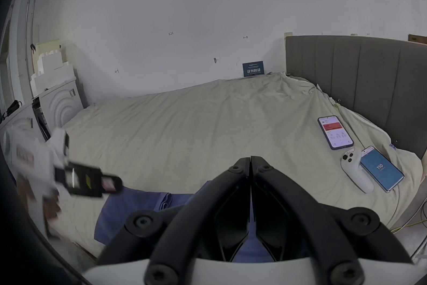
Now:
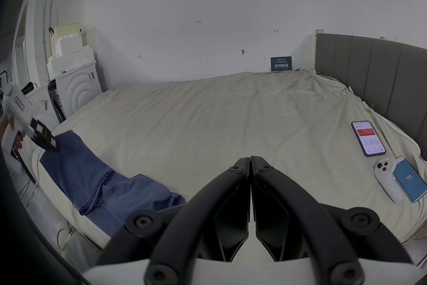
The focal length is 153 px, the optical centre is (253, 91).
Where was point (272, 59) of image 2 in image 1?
[244, 65]
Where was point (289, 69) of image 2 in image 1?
[261, 73]
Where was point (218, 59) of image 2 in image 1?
[192, 68]
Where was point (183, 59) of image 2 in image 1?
[158, 71]
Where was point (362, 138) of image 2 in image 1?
[328, 132]
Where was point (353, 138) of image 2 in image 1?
[319, 133]
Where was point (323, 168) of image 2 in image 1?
[287, 163]
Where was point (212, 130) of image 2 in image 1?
[183, 136]
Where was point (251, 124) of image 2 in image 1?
[220, 128]
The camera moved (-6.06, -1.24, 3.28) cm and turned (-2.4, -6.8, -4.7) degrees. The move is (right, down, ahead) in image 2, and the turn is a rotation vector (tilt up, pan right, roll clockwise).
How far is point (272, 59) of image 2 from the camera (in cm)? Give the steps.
Same point in image 1: (244, 65)
Lens distortion: small
With the camera's turn undone = (244, 65) rotated by (2.4, 6.8, 4.7) degrees = (265, 58)
Shift in x = 265 - 272 = -7 px, too small to triangulate
Estimated depth ≈ 122.9 cm
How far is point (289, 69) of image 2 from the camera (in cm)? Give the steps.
Same point in image 1: (261, 73)
Lens distortion: small
With the camera's turn undone = (261, 73) rotated by (2.4, 6.8, 4.7) degrees = (281, 68)
Shift in x = 281 - 289 = -8 px, too small to triangulate
Estimated depth ≈ 126.2 cm
